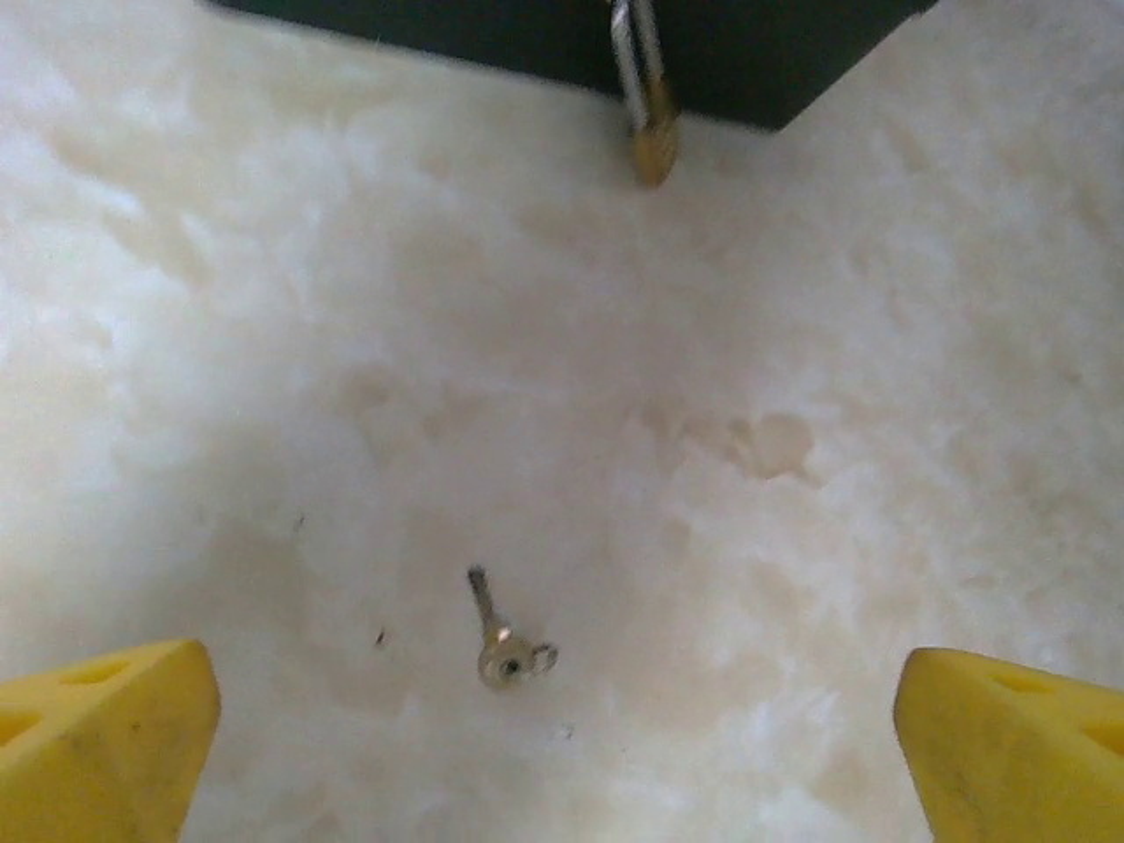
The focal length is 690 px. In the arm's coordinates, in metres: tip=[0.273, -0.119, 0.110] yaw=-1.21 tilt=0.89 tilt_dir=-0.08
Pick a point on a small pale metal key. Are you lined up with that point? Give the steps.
Small pale metal key: pixel (510, 657)
Spot straight below the gripper: (377, 668)
Gap right in the picture: about 0.036 m
Gap up in the picture: about 0.002 m
Picture right, in the arm's axes = (cos(yaw), sin(yaw)) = (cos(-1.21), sin(-1.21)) = (0.353, -0.936)
Picture up, in the arm's axes = (-sin(yaw), cos(yaw)) = (0.936, 0.353)
Move = gap right * picture right + gap up * picture up = 0.036 * (0.353, -0.936) + 0.002 * (0.936, 0.353) = (0.015, -0.033) m
Goal = tip + move = (0.273, -0.119) + (0.015, -0.033) = (0.288, -0.152) m
Distance to move = sqrt(0.015^2 + (-0.033)^2) = 0.036 m
Lined up (within 0.02 m)? 0.036 >= 0.02, so no
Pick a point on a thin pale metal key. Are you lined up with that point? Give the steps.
Thin pale metal key: pixel (650, 104)
Spot straight below the gripper: (377, 668)
Gap right in the picture: about 0.073 m
Gap up in the picture: about 0.187 m
Picture right, in the arm's axes = (cos(yaw), sin(yaw)) = (cos(-1.21), sin(-1.21)) = (0.353, -0.936)
Picture up, in the arm's axes = (-sin(yaw), cos(yaw)) = (0.936, 0.353)
Move = gap right * picture right + gap up * picture up = 0.073 * (0.353, -0.936) + 0.187 * (0.936, 0.353) = (0.201, -0.002) m
Goal = tip + move = (0.273, -0.119) + (0.201, -0.002) = (0.474, -0.121) m
Distance to move = sqrt(0.201^2 + (-0.002)^2) = 0.201 m
Lined up (within 0.02 m)? 0.201 >= 0.02, so no
